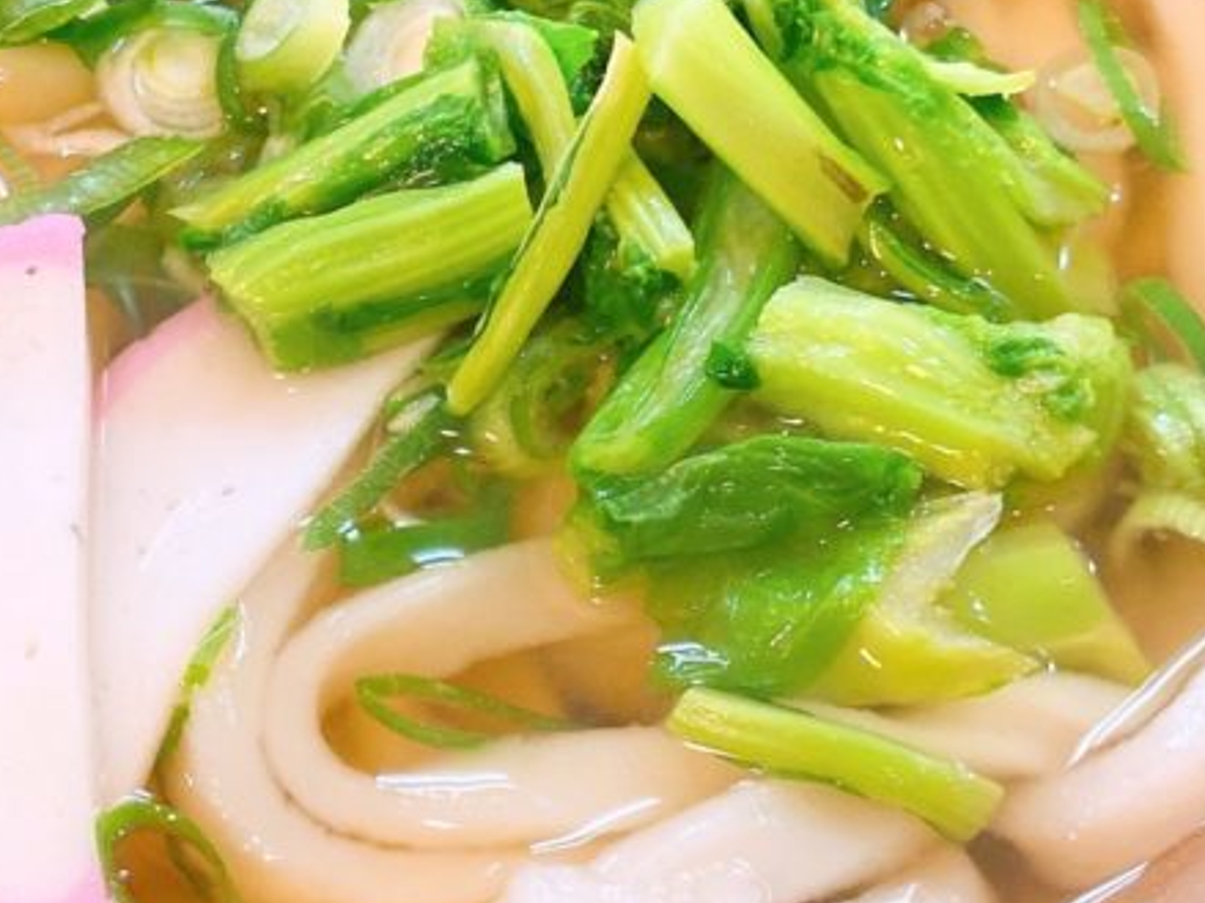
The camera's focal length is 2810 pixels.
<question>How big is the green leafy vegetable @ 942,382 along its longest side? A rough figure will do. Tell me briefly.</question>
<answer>I make the green leafy vegetable @ 942,382 about 3 centimeters.</answer>
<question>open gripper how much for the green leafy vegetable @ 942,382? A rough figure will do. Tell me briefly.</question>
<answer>Somewhere near 1 centimeter.</answer>
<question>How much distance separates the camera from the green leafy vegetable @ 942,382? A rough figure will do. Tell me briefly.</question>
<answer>It's 20 centimeters away.</answer>
